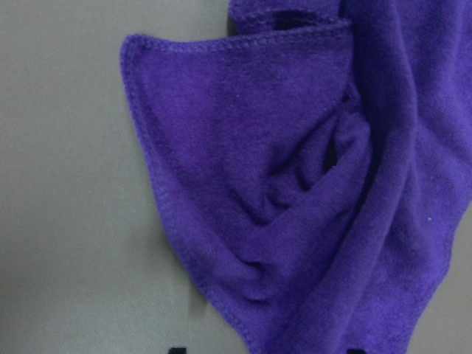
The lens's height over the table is 7 inches.
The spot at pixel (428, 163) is 0 inches above the table.
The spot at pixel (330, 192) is 1 inch above the table.
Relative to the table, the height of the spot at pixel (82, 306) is 0 inches.
